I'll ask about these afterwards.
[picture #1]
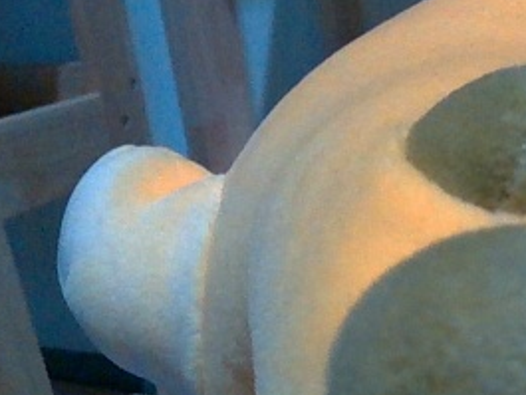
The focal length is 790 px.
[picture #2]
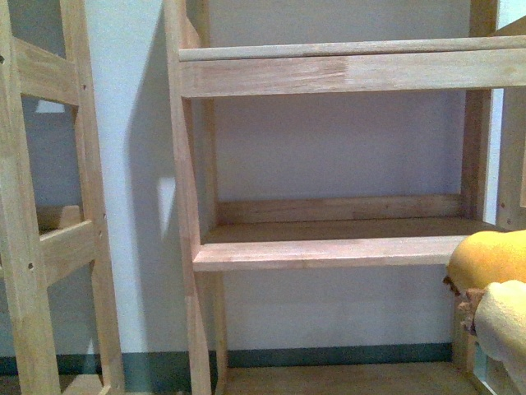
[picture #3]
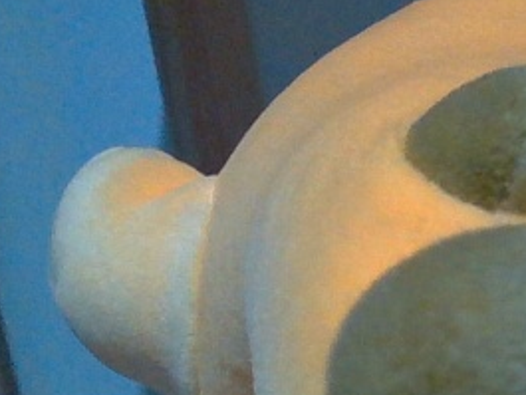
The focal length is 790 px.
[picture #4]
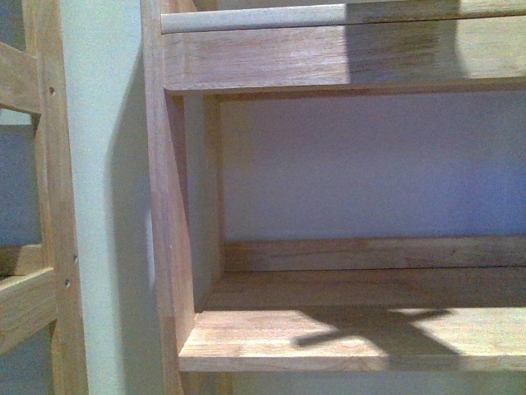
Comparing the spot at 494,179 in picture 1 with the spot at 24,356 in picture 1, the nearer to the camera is the spot at 494,179 in picture 1.
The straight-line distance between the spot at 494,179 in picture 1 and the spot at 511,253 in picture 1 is 0.7 cm.
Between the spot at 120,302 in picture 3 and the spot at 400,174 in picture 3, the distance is 8.4 cm.
